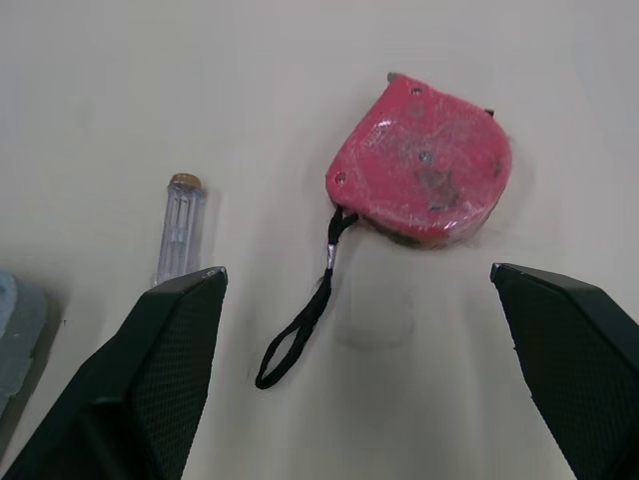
Between pixel column 449, row 319 and pixel column 274, row 229, the one lying at greater depth is pixel column 274, row 229.
Between pixel column 166, row 192 and the tape measure at column 424, row 175, the one lying at greater depth is pixel column 166, row 192.
Between pixel column 277, row 464 and pixel column 164, row 417, the one lying at greater depth is pixel column 277, row 464.
Between pixel column 432, row 327 and pixel column 539, row 378, the one lying at greater depth is pixel column 432, row 327.
The 3D distance between pixel column 449, row 319 and the tape measure at column 424, row 175 comes to 0.050 metres.
